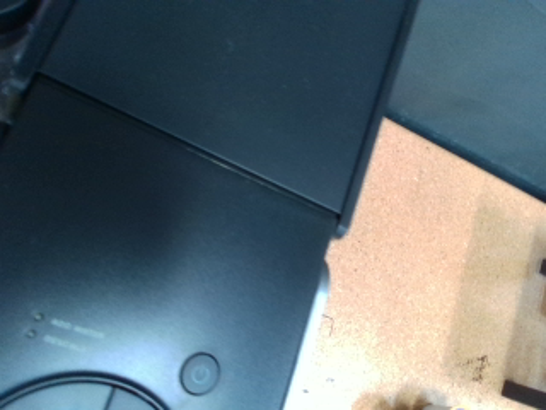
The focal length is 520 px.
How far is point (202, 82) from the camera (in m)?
0.172
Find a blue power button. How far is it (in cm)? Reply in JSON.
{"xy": [200, 376], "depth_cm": 16.0}
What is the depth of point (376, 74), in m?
0.203
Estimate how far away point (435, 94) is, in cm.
55.5
